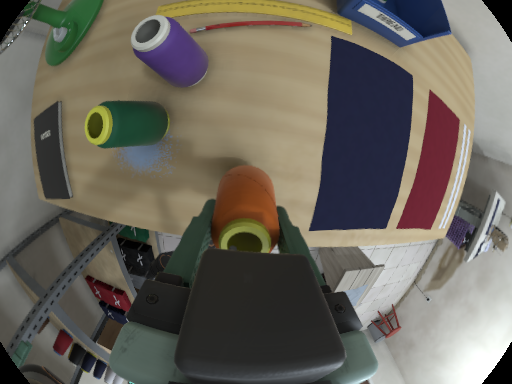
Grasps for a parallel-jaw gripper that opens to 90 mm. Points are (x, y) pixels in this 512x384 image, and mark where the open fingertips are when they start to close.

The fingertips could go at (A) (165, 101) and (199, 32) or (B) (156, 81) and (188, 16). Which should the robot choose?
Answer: B

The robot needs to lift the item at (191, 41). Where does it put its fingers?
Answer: [[141, 75], [195, 25]]

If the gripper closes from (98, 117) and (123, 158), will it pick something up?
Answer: Yes

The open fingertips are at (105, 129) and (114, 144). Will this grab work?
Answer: No

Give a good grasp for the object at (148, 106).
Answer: [[120, 157], [124, 90]]

